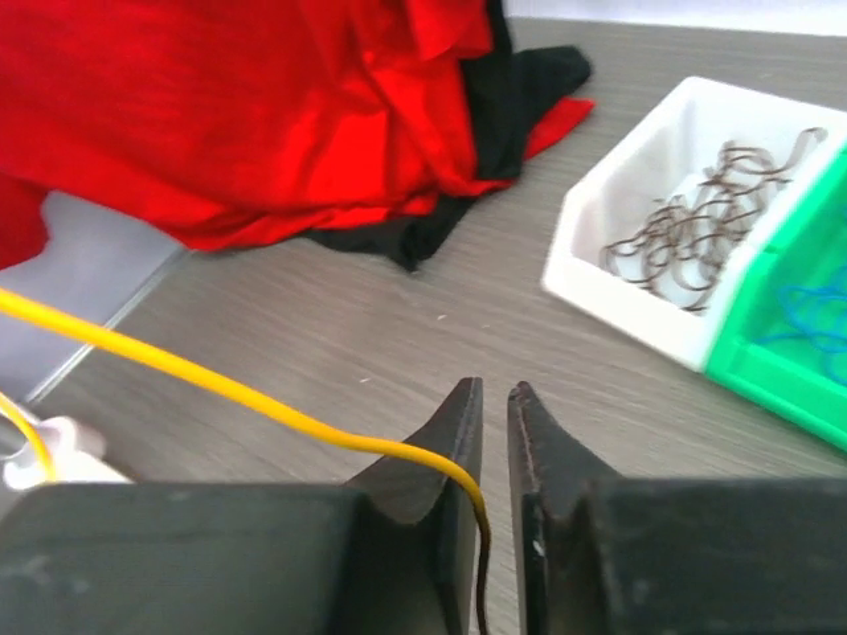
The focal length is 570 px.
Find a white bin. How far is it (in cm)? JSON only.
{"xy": [711, 113], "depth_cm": 40.4}
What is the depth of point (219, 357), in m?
0.463
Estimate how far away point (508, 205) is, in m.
0.489
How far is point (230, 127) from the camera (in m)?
0.443
